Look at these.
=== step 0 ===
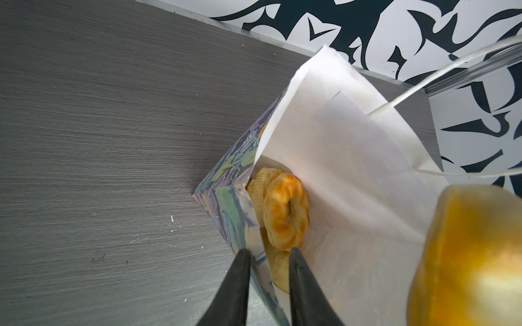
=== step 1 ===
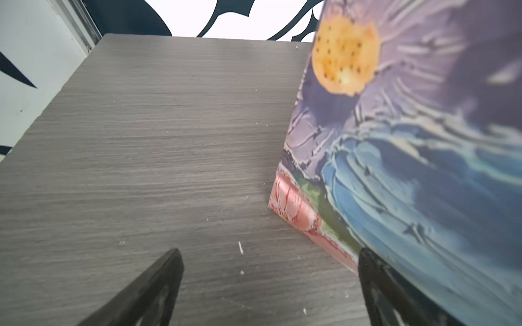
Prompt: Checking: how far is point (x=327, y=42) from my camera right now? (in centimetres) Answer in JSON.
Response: {"answer_cm": 7.0}

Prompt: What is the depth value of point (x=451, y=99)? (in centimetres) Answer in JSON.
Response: {"answer_cm": 5.0}

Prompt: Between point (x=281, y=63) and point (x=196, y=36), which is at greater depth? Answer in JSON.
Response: {"answer": "point (x=196, y=36)"}

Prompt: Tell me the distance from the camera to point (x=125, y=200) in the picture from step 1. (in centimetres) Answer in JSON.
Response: {"answer_cm": 17.2}

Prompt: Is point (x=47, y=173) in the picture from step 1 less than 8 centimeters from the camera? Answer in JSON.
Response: {"answer": false}

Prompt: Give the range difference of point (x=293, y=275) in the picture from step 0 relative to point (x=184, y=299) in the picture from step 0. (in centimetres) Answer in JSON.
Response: {"answer_cm": -20.3}

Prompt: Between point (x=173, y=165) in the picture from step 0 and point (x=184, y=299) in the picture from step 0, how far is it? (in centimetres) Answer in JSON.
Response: {"answer_cm": 19.7}

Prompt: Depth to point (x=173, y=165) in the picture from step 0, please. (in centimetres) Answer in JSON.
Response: {"answer_cm": 30.6}

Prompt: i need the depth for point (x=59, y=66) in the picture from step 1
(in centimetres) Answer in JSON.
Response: {"answer_cm": 31.8}

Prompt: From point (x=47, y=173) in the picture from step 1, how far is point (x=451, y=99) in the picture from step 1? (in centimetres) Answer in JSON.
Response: {"answer_cm": 29.8}

